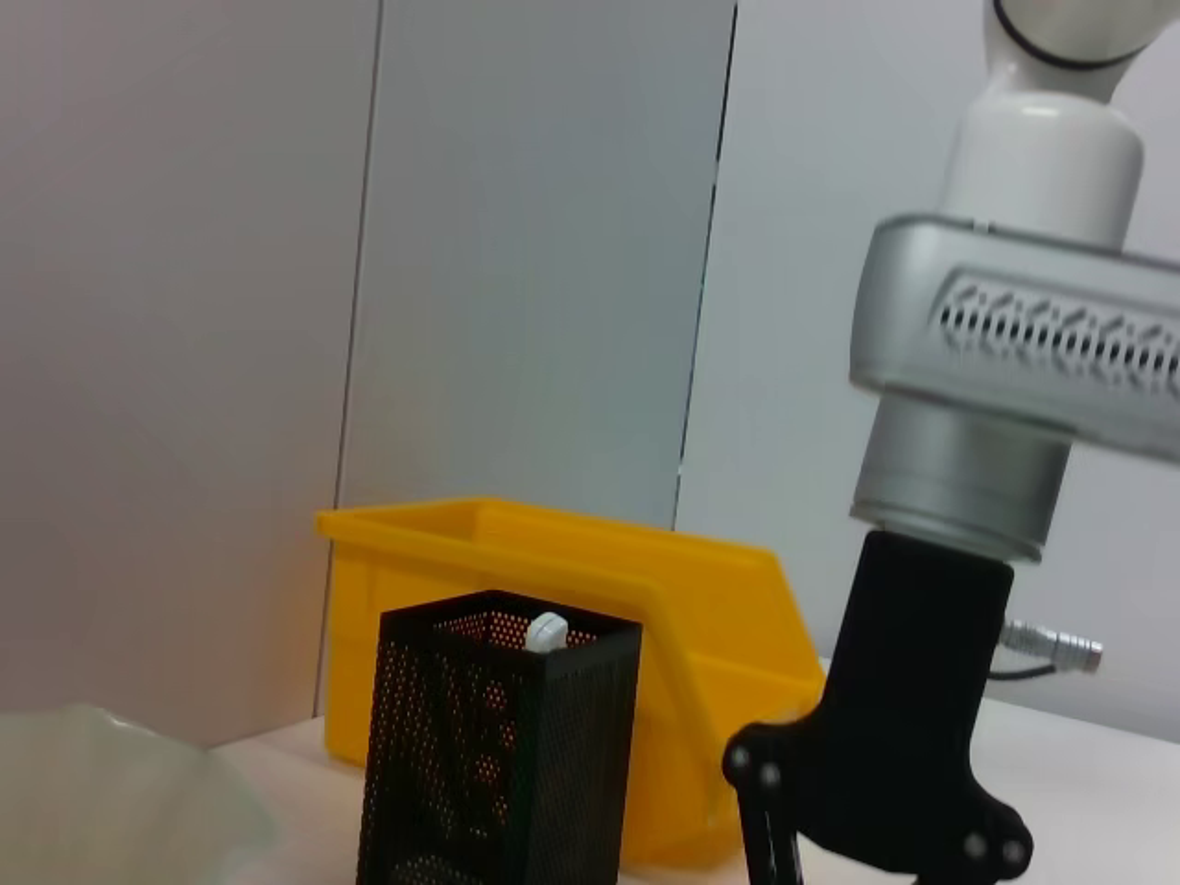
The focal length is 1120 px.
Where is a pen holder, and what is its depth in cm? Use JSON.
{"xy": [495, 756], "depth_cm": 37.6}
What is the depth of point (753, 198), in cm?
91.5
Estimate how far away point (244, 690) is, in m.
0.565
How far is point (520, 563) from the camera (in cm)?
47.9
